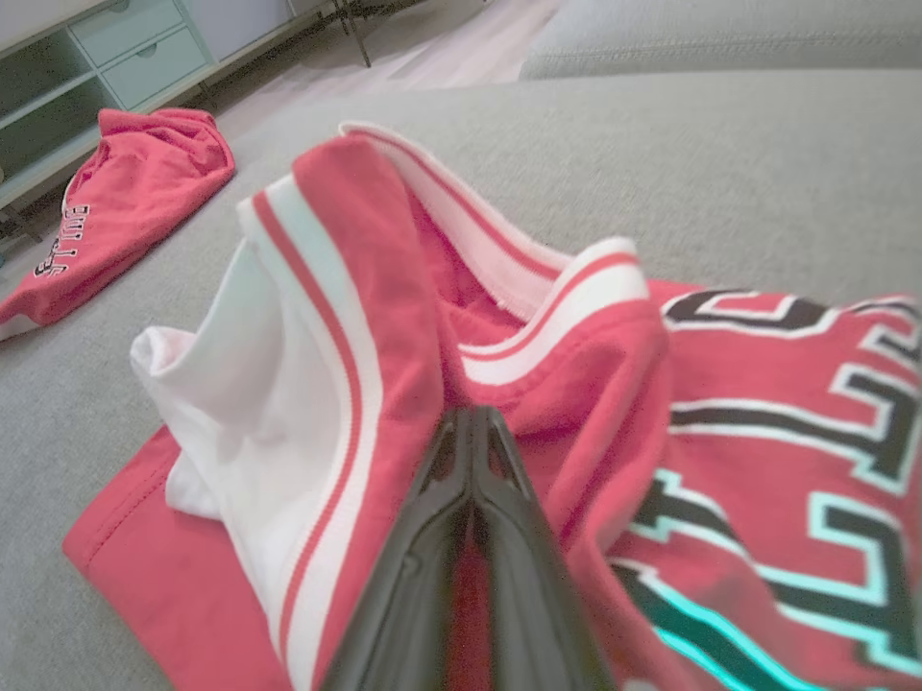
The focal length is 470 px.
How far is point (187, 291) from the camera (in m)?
0.27
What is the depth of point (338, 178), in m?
0.10
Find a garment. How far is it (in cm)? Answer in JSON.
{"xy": [344, 344], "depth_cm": 10.2}
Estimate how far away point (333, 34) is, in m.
2.48
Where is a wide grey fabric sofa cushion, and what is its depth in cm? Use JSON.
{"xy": [608, 36], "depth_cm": 46.7}
